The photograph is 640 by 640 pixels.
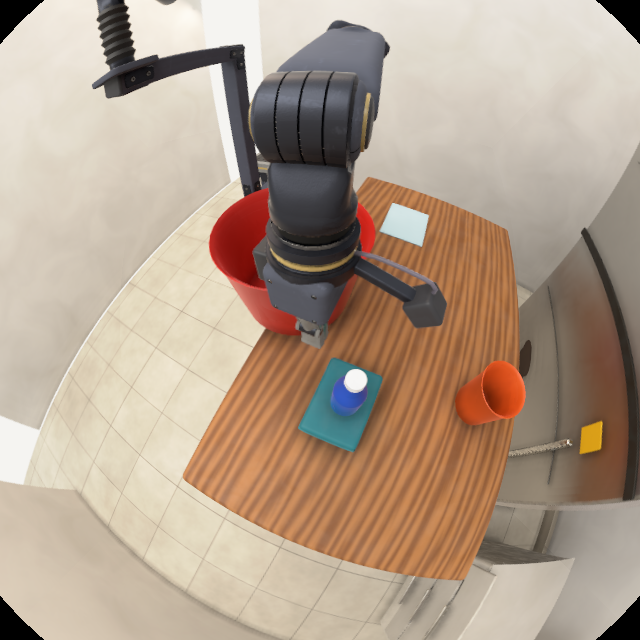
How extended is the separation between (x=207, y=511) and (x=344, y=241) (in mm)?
1390

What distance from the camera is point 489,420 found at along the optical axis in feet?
1.18

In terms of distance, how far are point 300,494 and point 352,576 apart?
1.04 m

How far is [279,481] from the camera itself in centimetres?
37.4

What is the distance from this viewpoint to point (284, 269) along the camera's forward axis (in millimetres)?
163

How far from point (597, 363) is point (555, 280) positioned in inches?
14.56

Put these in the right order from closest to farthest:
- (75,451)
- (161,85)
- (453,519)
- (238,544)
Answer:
(453,519)
(238,544)
(75,451)
(161,85)

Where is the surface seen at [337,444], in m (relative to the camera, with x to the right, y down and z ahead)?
(0.028, 0.197, 0.370)

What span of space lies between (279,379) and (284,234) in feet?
1.20

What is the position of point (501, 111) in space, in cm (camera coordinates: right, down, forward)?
(102.0, -117.2, 82.0)

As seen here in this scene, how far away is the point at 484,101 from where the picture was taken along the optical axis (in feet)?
2.72

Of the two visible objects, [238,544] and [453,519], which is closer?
[453,519]

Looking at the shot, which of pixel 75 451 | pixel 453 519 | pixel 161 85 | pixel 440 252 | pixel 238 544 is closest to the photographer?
pixel 453 519

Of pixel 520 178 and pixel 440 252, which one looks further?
pixel 520 178

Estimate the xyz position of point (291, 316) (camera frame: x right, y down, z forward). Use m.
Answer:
(-0.048, -0.006, 0.427)

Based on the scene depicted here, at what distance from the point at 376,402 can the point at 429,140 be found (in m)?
1.59

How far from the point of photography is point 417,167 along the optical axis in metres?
1.40

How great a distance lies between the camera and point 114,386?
1225 millimetres

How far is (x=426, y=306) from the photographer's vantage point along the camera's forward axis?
15.7 cm

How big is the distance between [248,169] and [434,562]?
2.788ft

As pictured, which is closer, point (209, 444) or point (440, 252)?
point (209, 444)

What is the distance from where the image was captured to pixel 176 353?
136.4cm

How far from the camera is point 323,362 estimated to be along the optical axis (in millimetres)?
490
